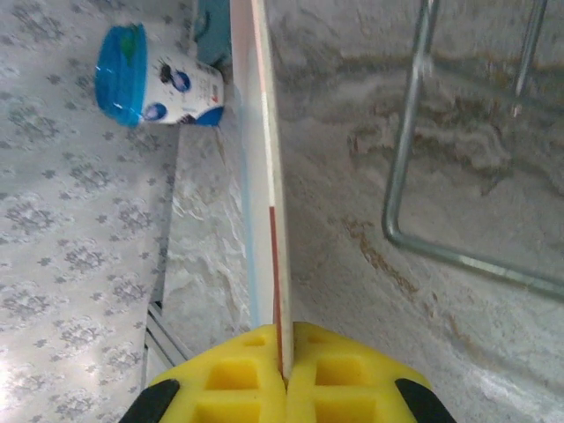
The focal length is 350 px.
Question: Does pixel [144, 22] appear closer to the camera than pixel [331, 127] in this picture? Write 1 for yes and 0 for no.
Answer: 0

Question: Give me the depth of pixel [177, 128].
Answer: 525 mm

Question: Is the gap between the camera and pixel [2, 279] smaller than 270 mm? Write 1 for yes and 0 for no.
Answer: 0

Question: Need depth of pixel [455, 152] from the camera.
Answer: 189 mm

